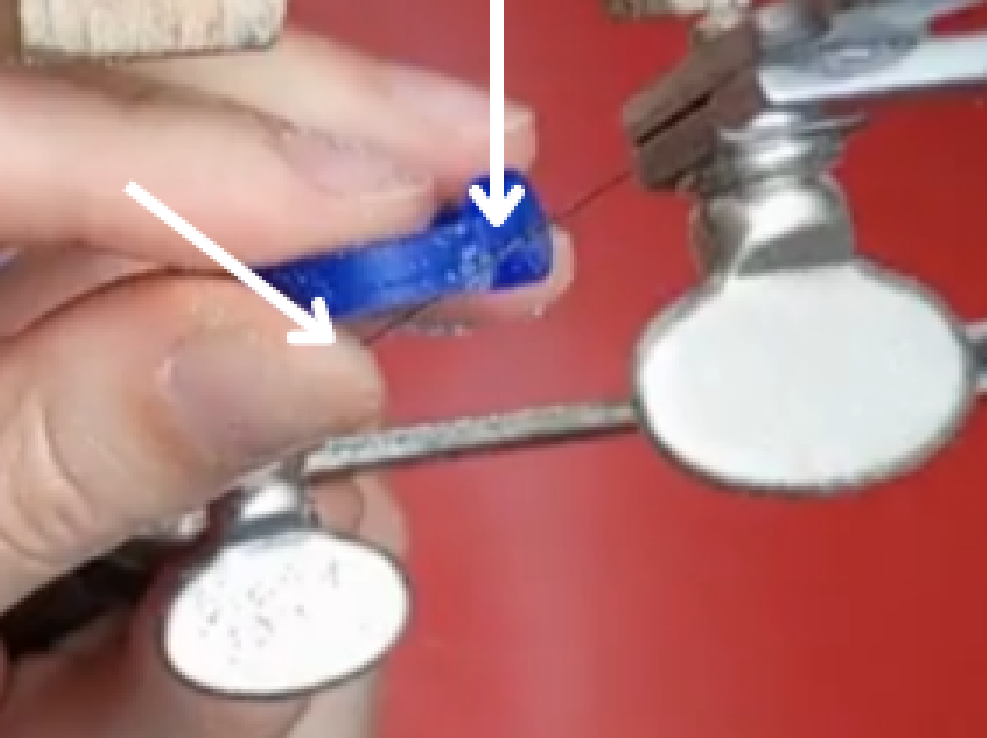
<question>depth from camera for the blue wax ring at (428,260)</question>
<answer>Maybe 36.8 centimeters.</answer>
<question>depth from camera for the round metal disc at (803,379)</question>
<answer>Maybe 35.0 centimeters.</answer>
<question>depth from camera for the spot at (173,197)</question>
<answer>Maybe 36.4 centimeters.</answer>
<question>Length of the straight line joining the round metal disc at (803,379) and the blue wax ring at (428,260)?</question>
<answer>Somewhere around 3.5 centimeters.</answer>
